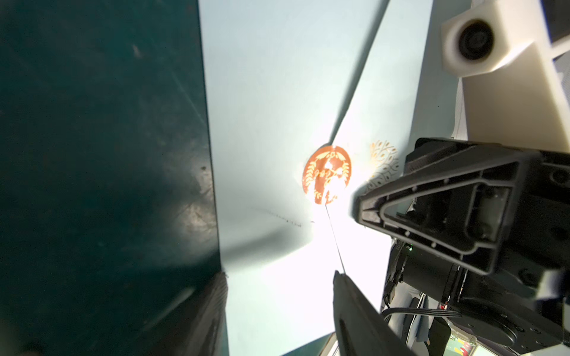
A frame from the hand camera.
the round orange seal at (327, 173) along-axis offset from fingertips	1.7 inches.
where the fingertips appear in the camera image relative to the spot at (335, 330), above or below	Above.
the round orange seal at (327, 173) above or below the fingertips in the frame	Above.
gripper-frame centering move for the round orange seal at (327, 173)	1.0 inches to the right, 1.3 inches up.
